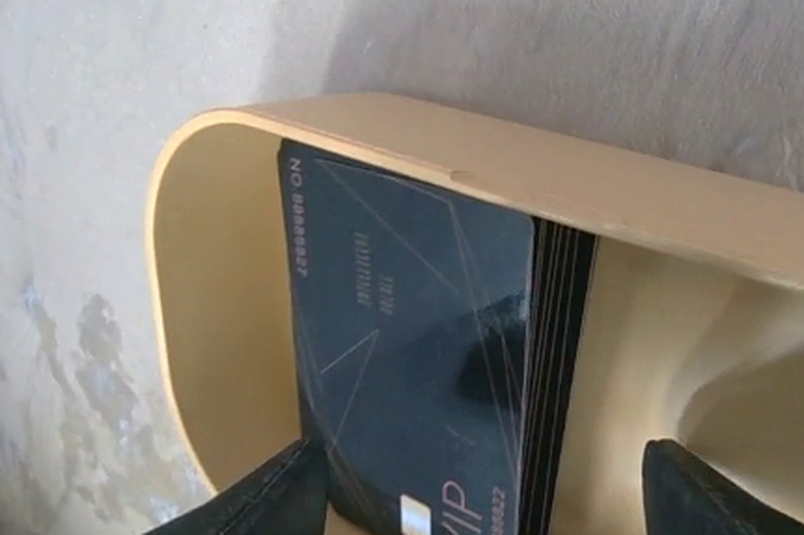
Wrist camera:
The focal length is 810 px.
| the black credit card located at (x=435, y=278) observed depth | 14.5 centimetres |
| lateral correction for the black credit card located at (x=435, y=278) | 0.9 centimetres left |
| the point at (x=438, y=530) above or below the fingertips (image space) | below |
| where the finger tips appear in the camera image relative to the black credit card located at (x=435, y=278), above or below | below |
